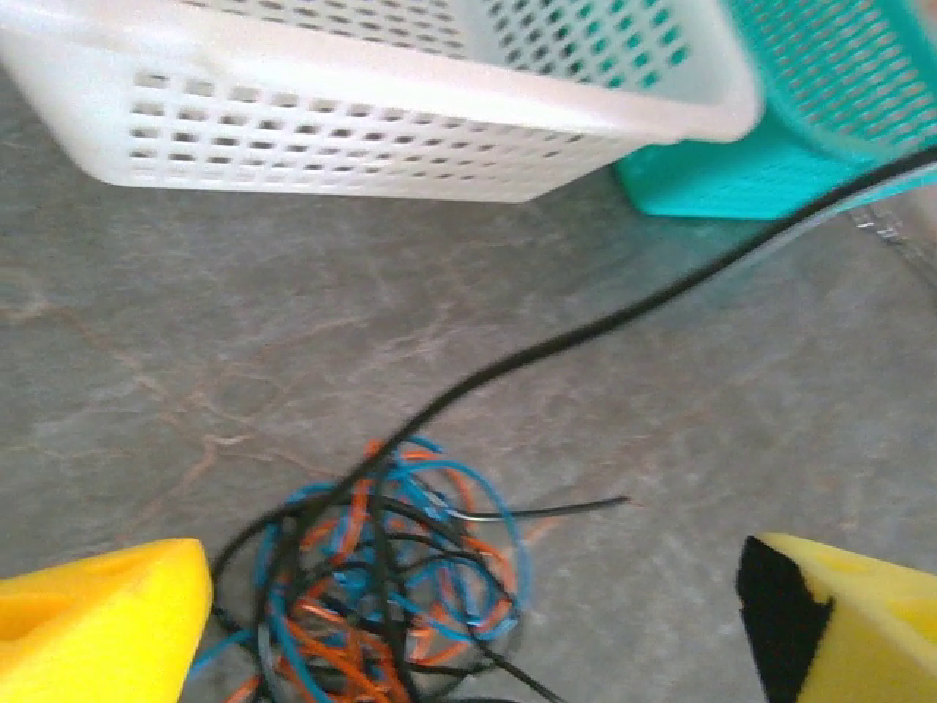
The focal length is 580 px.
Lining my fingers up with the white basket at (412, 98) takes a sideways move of 14 millimetres left.
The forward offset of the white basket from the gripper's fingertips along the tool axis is 77 millimetres.
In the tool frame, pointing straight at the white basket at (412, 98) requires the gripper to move up.
